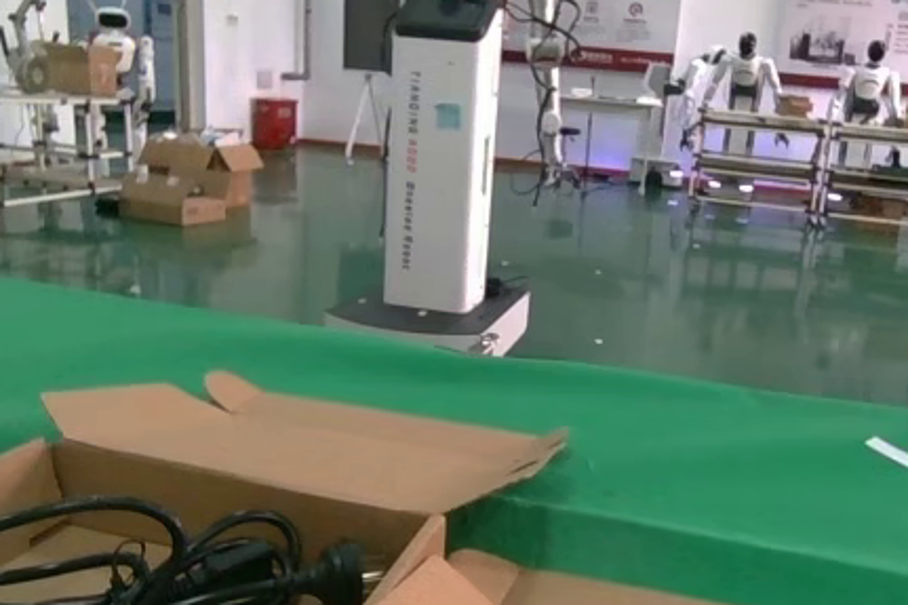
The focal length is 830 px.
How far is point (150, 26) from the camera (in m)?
5.87
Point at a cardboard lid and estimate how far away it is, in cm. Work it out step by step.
Position in the image: (384, 460)
Opposite edges: (51, 413), (522, 479)
Apparent size = sqrt((522 - 51)^2 + (479 - 413)^2) = 476 px
Physical size: about 30.4 cm
Distance from the camera = focal length * physical size / apparent size = 830 * 30.4 / 476 = 53.0 cm
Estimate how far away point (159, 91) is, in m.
6.05
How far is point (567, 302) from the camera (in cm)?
374.9
